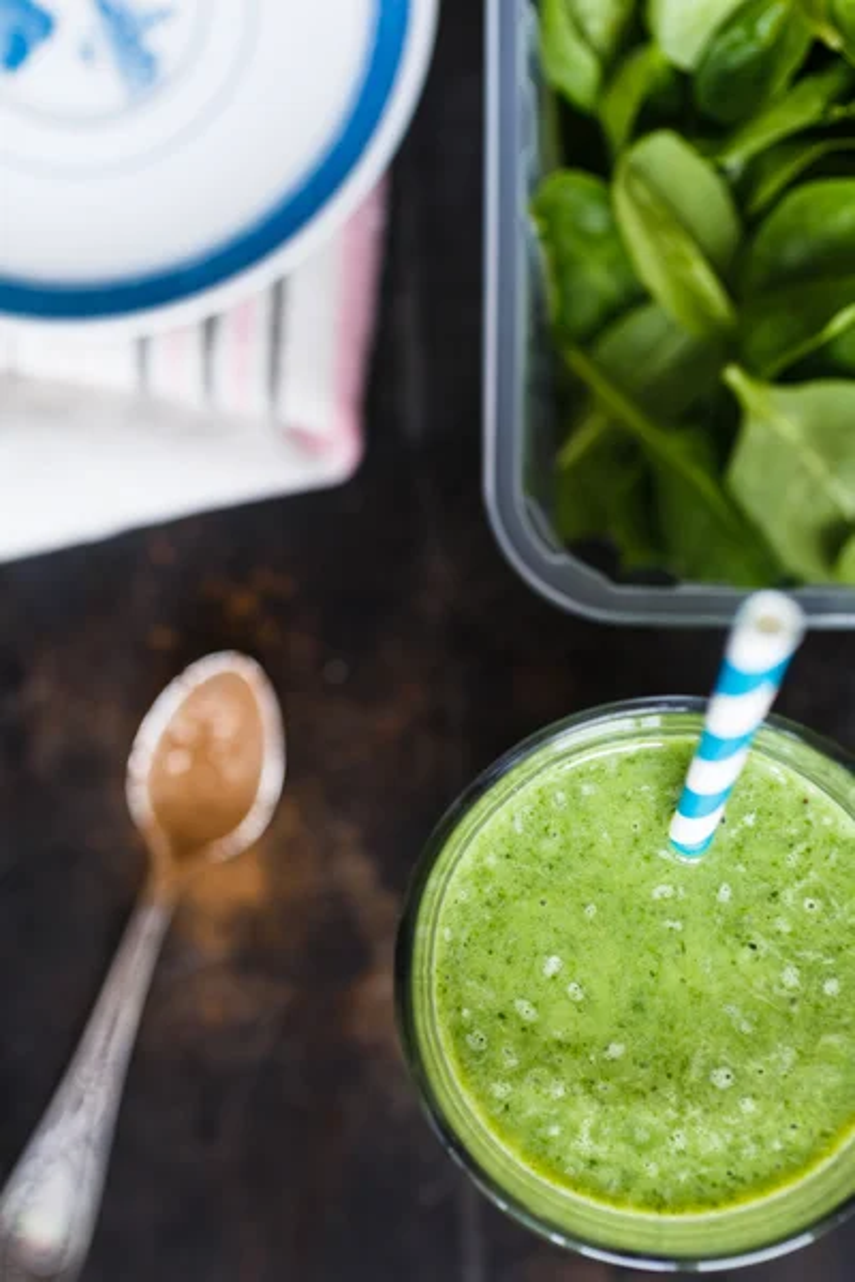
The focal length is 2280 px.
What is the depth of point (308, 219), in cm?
44.8
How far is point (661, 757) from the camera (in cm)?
42.7
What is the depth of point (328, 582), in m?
0.471
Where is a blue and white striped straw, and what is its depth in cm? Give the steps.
Location: (736, 714)
Edge pixels: (682, 855), (781, 592)
Span in pixels = √((781 − 682)² + (855 − 592)²) = 281 px
Actual span ≈ 4.4 cm
Depth = focal length × actual span ÷ span in pixels = 2280 × 4.4 ÷ 281 = 35.7 cm
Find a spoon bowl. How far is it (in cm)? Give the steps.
Location: (157, 738)
Edge pixels: (174, 868), (238, 654)
Span in pixels = √((238 − 174)² + (868 − 654)²) = 223 px
Actual span ≈ 4.6 cm
Depth = focal length × actual span ÷ span in pixels = 2280 × 4.6 ÷ 223 = 47.0 cm
